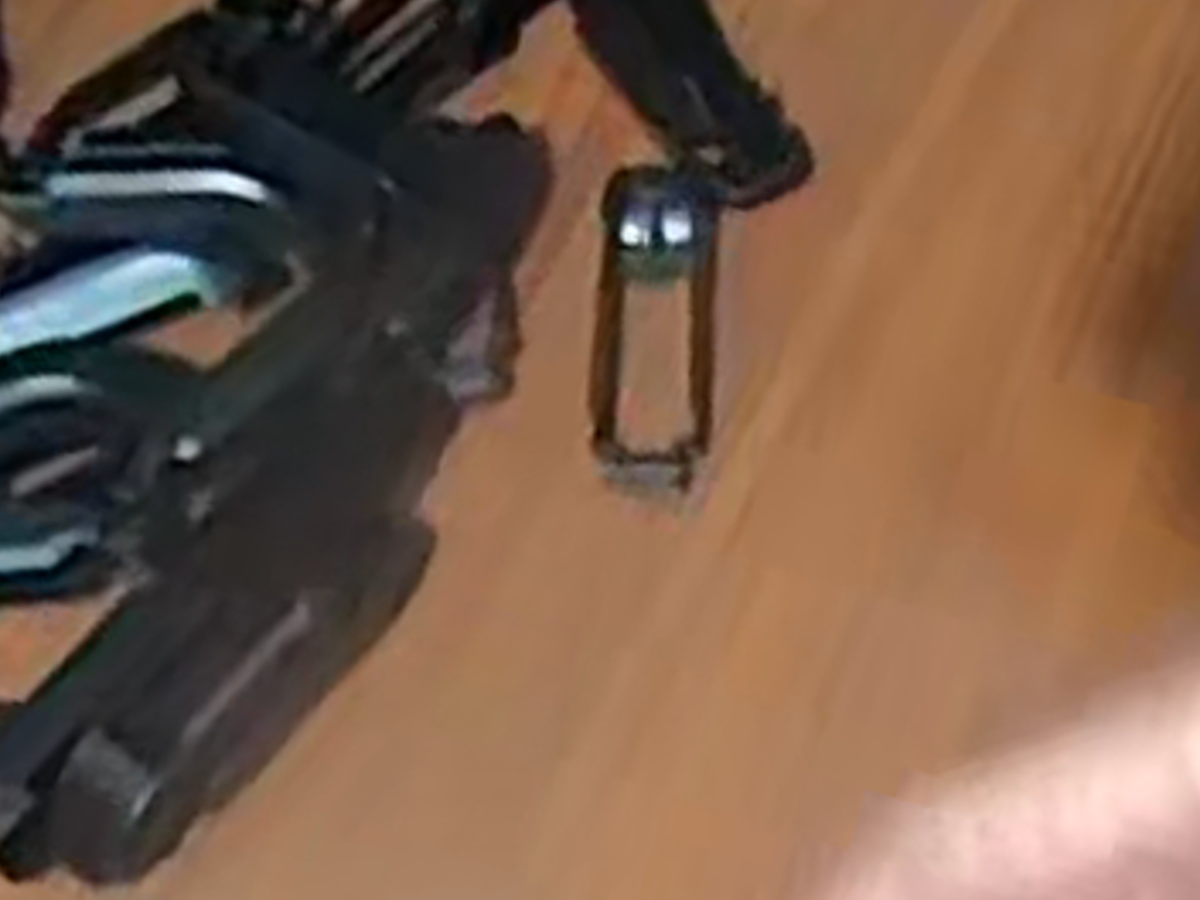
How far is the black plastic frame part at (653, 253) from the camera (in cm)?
38.7
